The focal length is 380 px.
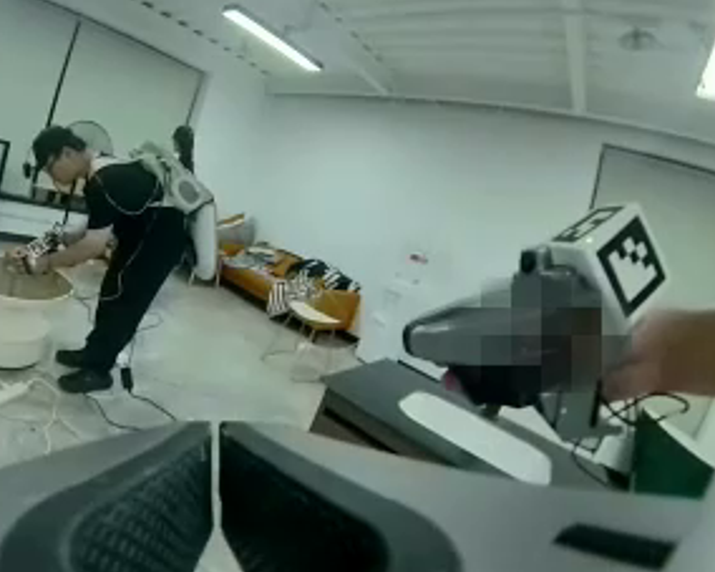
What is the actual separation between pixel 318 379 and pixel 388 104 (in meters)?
3.090

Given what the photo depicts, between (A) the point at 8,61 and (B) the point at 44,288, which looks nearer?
(B) the point at 44,288

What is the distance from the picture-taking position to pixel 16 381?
1316 mm

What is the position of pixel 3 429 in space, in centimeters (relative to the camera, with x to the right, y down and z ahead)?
(-133.0, 65.6, 105.8)

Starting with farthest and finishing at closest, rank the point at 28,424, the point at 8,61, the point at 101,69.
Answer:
the point at 101,69, the point at 8,61, the point at 28,424

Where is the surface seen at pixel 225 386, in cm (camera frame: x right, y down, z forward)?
(-79.8, 66.1, 230.8)

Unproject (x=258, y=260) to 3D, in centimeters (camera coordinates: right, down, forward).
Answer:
(-118.2, -29.4, 452.8)

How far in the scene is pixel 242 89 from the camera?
465.9 centimetres

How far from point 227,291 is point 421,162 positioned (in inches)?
105.67

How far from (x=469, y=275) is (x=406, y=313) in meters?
0.702

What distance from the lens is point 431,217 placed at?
401.7 centimetres

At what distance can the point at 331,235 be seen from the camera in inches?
178.69

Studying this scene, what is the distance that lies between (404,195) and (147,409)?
3299mm

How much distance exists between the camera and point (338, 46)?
10.343ft

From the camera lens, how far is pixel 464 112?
3.829 metres

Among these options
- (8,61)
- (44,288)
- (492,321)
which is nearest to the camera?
(492,321)

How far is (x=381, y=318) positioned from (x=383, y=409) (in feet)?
8.990

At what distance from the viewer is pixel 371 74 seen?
366.3 centimetres

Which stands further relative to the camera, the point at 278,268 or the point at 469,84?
the point at 278,268

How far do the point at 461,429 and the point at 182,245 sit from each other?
1416mm

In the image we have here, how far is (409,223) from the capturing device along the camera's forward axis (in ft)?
13.521

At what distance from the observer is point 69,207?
10.253 feet
